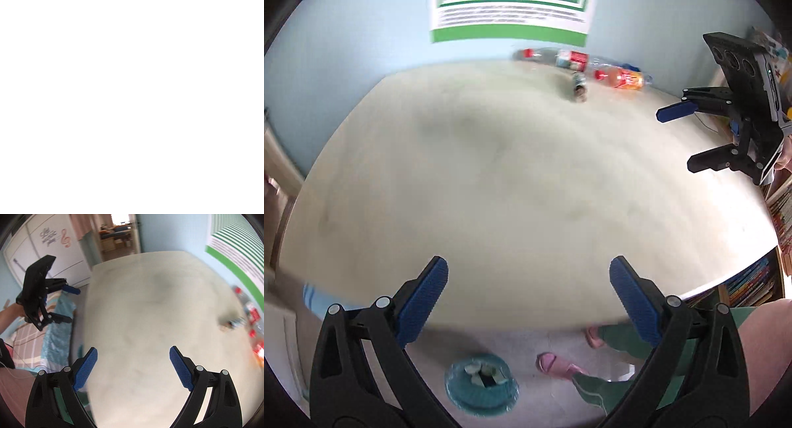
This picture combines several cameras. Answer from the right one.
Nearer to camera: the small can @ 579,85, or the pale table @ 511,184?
The pale table
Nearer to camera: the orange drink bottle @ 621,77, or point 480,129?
Point 480,129
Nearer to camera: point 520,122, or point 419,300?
Point 419,300
